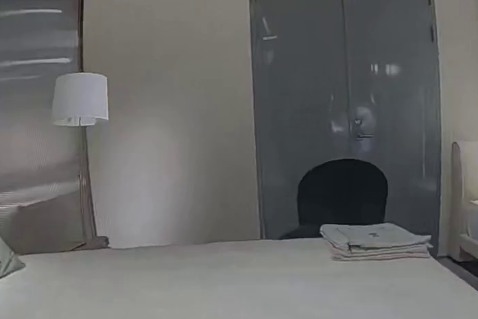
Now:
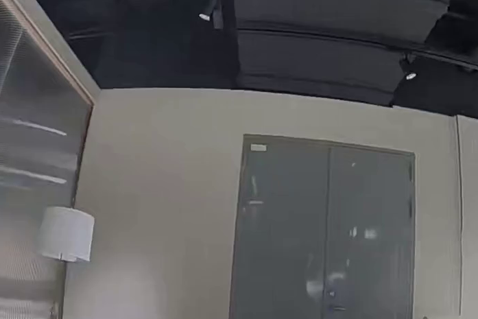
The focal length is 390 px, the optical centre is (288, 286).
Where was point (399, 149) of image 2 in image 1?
out of view
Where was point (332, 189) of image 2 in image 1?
[348, 18]
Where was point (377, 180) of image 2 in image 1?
[395, 6]
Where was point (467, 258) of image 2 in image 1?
out of view
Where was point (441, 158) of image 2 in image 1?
out of view
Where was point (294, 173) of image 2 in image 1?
[307, 4]
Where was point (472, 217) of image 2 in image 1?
out of view
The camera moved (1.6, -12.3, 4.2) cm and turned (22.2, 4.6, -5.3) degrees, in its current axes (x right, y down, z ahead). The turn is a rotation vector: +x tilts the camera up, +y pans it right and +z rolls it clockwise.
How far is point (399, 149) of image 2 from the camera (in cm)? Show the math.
Match in image 1: out of view, so can't triangulate
Depth ≈ 310.2 cm
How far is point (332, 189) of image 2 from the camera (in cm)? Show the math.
Match in image 1: (348, 18)
Lens distortion: too large to triangulate
Depth ≈ 303.3 cm
